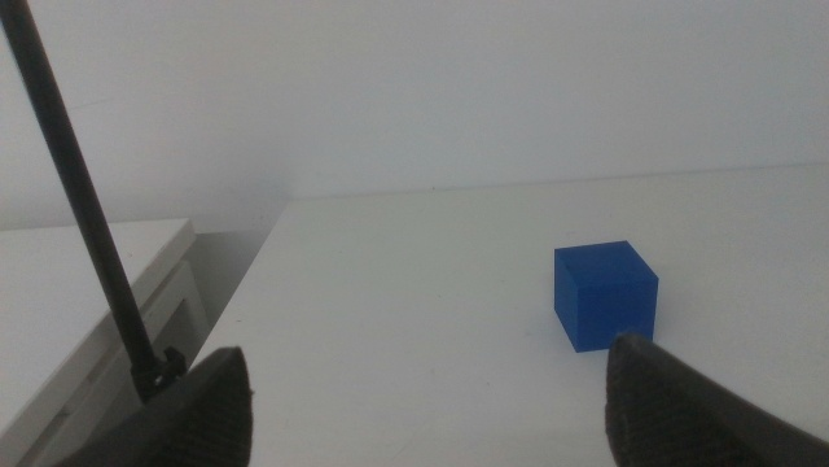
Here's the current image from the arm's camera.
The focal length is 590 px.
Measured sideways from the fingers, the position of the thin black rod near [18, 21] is 0.249 m left.
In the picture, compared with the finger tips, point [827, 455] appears lower.
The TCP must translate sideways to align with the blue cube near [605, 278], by 0.116 m right.
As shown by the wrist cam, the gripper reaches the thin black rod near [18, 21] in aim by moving up.
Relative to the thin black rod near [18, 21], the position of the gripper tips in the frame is lower.
